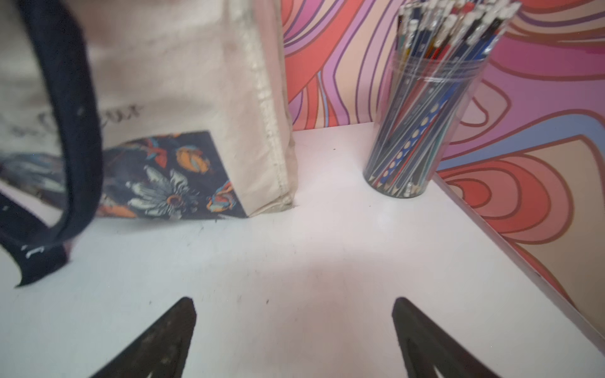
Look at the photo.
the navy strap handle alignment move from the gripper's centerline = left: 87 mm, up: 103 mm
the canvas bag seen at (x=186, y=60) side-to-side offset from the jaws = left: 59 mm
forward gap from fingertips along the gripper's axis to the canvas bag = 70 mm
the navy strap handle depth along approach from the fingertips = 28 mm
